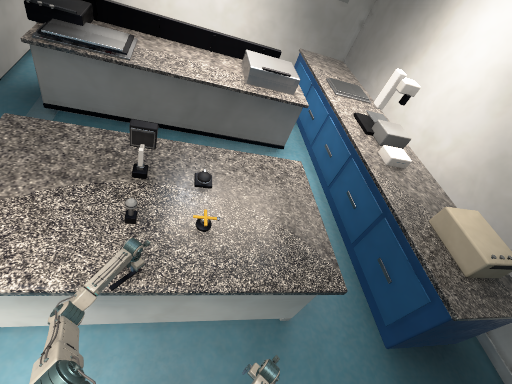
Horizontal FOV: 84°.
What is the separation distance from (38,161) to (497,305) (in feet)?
10.99

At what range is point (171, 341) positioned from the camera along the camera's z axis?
2040mm

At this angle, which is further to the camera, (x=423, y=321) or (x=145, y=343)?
(x=423, y=321)

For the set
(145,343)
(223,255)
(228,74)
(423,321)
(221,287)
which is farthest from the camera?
(228,74)

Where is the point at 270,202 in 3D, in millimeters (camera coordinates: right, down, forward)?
(113, 82, 2196)

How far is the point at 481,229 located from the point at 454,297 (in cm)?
69.3

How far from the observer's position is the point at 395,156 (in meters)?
2.95

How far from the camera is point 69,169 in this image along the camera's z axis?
182.7 centimetres

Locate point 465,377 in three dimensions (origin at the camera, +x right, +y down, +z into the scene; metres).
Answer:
(1.912, 1.693, 2.572)

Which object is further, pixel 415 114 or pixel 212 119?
pixel 415 114

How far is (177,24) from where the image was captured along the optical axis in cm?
339.6

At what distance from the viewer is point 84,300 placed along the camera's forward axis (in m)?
1.14

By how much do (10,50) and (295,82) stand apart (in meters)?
3.43

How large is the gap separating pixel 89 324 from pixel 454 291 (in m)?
2.57

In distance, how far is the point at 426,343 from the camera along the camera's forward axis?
248.7 cm

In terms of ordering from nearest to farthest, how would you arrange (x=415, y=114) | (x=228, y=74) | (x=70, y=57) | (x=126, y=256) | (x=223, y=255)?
(x=126, y=256) → (x=223, y=255) → (x=70, y=57) → (x=228, y=74) → (x=415, y=114)

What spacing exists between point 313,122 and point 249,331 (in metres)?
2.98

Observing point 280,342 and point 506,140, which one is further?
point 506,140

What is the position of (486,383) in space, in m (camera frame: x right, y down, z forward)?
(2.124, 1.765, 2.597)

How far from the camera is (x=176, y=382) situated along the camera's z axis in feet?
6.19

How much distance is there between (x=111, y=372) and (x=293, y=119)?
3160 mm

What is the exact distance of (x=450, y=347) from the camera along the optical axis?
273.9cm

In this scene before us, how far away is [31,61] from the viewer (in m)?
3.73
